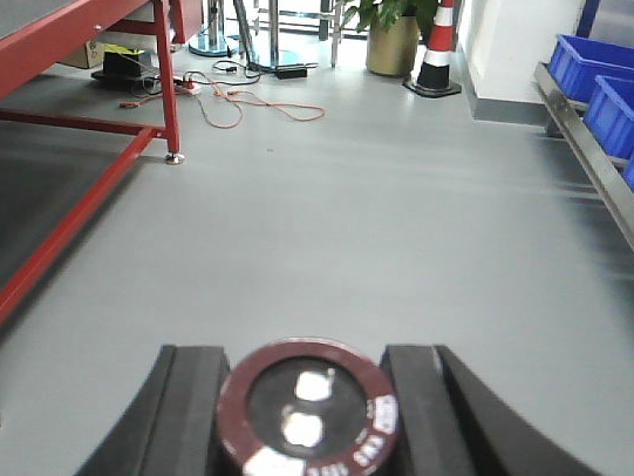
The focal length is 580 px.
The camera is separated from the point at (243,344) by 62.6 in.
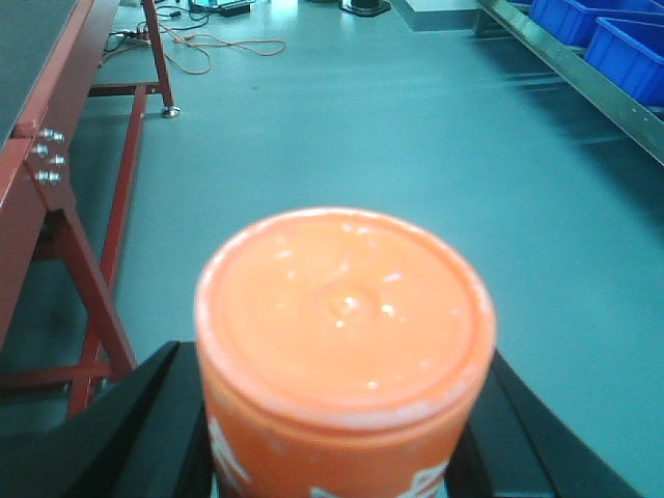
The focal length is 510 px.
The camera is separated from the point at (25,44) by 37.0 in.
